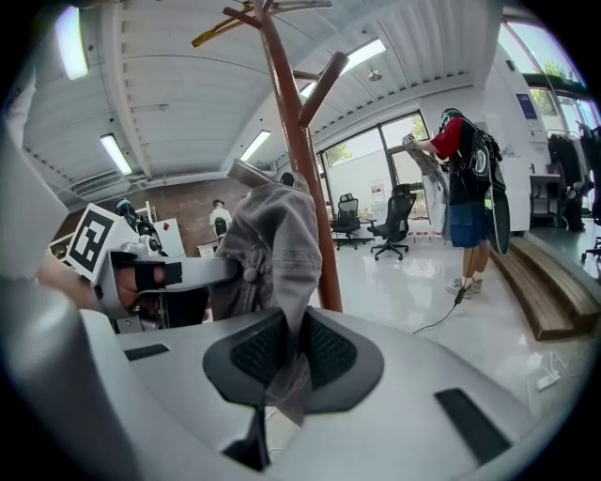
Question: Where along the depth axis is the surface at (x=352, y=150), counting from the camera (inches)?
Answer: 120.5 in

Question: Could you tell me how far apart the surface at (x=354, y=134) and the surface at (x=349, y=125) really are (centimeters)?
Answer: 35.0 cm

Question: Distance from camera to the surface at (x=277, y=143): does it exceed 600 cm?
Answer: nope

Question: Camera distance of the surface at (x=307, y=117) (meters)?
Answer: 0.139 m

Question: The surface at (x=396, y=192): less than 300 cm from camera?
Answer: yep

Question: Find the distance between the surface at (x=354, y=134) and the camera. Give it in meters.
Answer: 2.863 m

